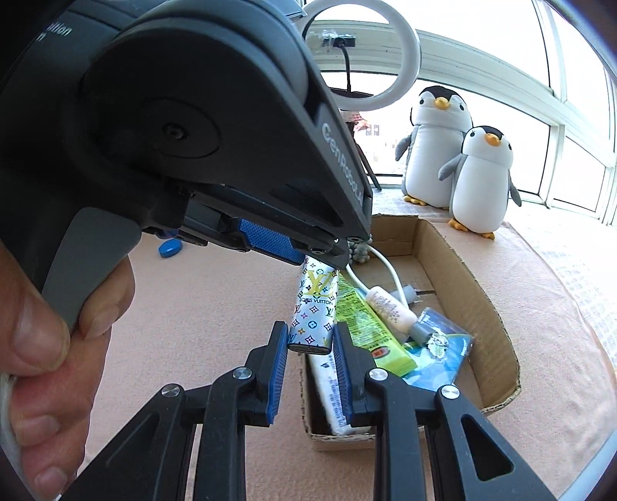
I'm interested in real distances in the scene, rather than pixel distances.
The estimated distance from point 164,291 to point 191,246 is 12.1 cm.
The image puts point 493,142 at a depth of 26.2 cm.
From where the picture was taken, point 164,291 is about 30.1 cm away.
In the real scene, point 277,390 and point 445,145 are separated by 50.3 cm, point to point.
A straight line from point 375,385 to point 414,162 would be 50.2 cm long.
The depth of point 277,390 is 7.6 cm.
